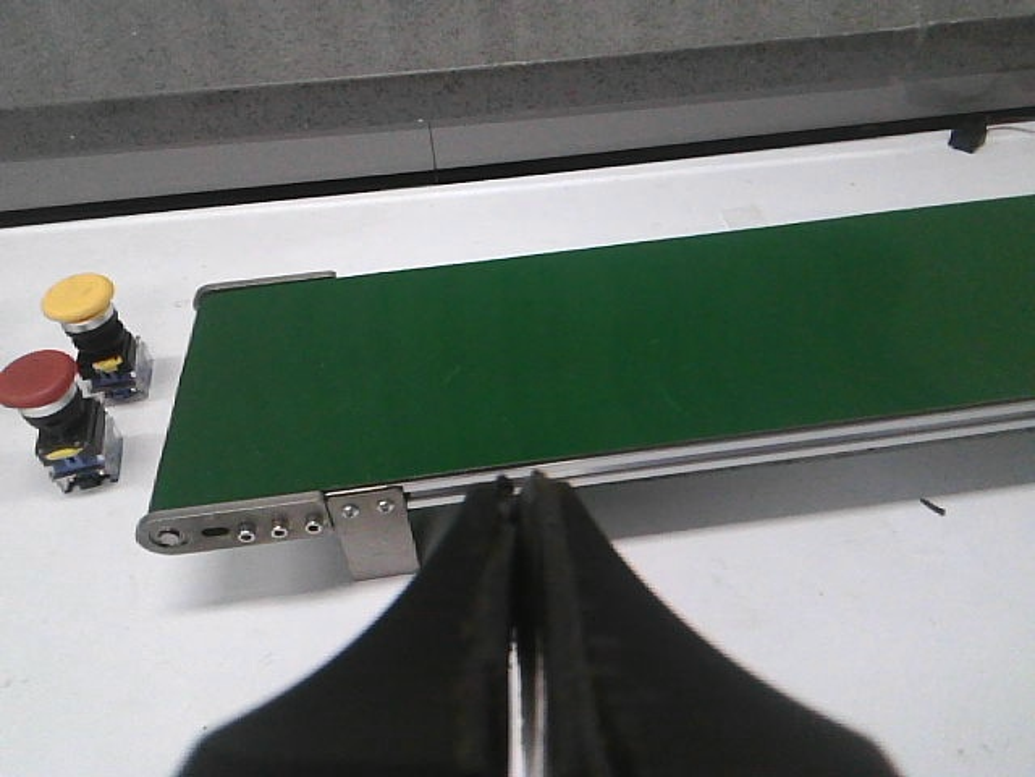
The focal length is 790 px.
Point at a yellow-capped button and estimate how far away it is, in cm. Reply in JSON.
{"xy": [76, 298], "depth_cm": 43.9}
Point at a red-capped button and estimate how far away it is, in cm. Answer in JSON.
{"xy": [38, 379], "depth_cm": 39.4}
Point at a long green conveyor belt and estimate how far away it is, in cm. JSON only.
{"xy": [408, 379], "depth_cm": 39.3}
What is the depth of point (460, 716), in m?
0.063
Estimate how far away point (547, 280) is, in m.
0.443
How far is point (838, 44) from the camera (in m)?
0.596
